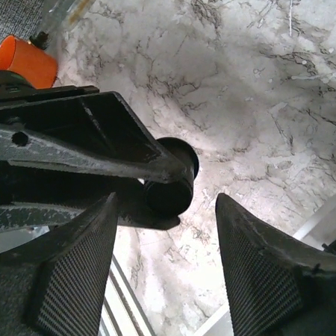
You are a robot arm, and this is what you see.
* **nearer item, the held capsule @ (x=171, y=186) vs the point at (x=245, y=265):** point at (x=245, y=265)
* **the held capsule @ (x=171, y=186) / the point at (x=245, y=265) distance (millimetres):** 60
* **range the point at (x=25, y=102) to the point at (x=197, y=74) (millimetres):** 241
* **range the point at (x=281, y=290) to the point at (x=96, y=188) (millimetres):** 133
